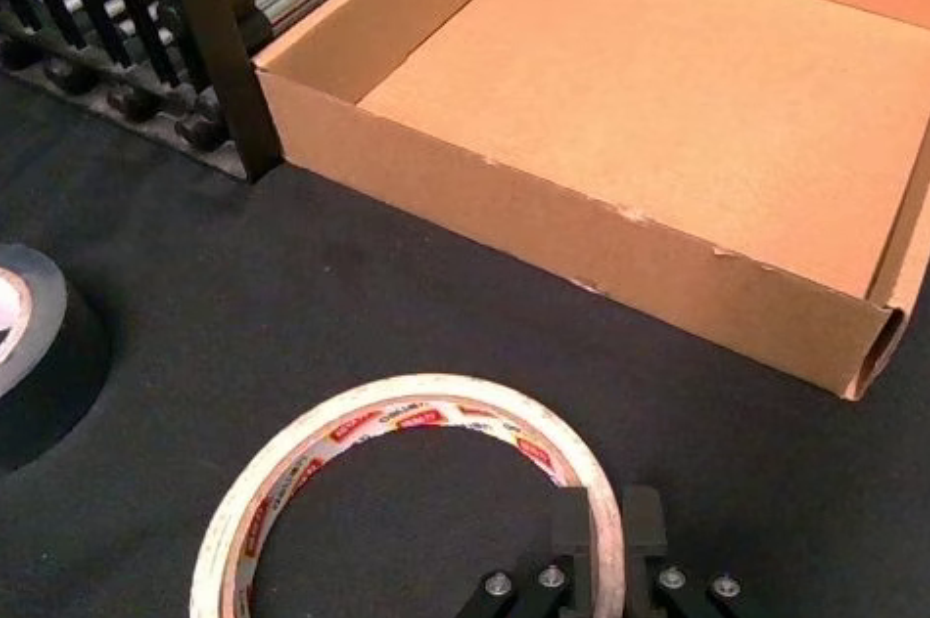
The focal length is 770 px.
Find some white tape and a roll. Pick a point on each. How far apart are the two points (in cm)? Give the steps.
White tape: at (423, 399), depth ≈ 19.4 cm
Roll: at (28, 345), depth ≈ 18.3 cm
Difference in the image plane ≈ 9.4 cm
Depth difference = 19.4 - 18.3 = 1.1 cm
Straight-line distance = √(difference in the image plane² + depth difference²) = √(9.4² + 1.1²) = 9.5 cm
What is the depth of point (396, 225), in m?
0.244
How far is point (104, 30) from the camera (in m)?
0.249
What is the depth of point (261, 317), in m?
0.220
